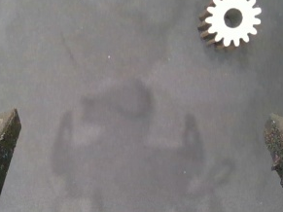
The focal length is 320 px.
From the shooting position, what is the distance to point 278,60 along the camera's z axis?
28.6cm

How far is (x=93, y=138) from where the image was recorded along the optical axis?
27.9 cm

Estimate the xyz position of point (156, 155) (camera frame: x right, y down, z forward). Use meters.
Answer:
(0.013, 0.045, 0.285)

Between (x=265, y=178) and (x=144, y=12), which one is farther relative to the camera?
(x=265, y=178)

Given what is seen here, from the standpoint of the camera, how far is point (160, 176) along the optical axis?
11.28 inches

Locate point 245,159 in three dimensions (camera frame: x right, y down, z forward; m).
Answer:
(0.094, 0.049, 0.292)

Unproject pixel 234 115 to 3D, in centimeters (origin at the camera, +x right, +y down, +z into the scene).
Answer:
(8.2, 0.9, 28.7)

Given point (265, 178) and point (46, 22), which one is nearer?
point (46, 22)

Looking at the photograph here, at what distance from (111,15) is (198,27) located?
0.243 ft

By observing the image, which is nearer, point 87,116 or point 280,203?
point 87,116

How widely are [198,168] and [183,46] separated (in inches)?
4.32

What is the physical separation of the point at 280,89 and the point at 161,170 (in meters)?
0.127

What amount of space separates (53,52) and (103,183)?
0.125 meters

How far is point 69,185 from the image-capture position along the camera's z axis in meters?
0.281

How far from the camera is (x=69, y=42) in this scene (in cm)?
27.0

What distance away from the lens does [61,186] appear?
0.280 m

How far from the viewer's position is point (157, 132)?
11.15 inches

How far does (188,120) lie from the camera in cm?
28.4

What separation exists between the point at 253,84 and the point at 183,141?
0.078 metres

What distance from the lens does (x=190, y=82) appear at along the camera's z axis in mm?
281

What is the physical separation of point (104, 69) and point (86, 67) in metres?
0.016
